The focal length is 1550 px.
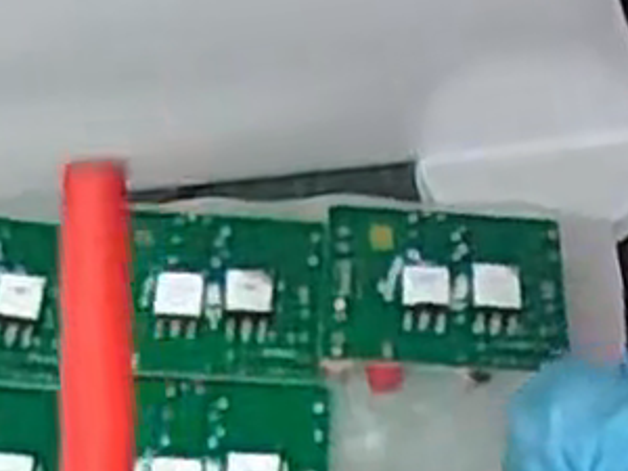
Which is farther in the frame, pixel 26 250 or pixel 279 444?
pixel 26 250

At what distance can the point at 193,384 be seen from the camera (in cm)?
52.4

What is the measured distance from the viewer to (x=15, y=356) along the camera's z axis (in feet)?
1.78

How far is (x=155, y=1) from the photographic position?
0.70 meters

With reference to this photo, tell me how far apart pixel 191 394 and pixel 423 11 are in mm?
231

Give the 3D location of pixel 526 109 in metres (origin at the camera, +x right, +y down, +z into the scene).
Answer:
(0.087, -0.051, 0.629)

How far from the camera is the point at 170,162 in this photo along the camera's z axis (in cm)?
62.4

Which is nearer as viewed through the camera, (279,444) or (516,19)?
(279,444)

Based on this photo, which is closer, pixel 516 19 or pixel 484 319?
pixel 484 319

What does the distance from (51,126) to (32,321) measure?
120 mm

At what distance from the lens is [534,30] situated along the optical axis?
0.66 meters

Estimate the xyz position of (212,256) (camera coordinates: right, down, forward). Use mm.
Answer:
(-36, 7, 557)

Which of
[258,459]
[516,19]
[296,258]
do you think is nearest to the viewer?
[258,459]

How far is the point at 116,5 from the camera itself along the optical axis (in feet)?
2.30

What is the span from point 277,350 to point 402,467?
0.190ft

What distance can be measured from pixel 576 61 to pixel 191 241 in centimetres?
19.0

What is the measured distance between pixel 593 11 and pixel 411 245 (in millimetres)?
183

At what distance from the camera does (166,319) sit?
0.54 metres

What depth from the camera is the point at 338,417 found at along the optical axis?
0.53 metres

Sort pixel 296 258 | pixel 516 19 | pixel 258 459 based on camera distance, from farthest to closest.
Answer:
1. pixel 516 19
2. pixel 296 258
3. pixel 258 459

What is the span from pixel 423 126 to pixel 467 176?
1.13 inches

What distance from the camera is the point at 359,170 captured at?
62.2cm

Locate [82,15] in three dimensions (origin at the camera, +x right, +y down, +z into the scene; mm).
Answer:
(-103, -98, 699)
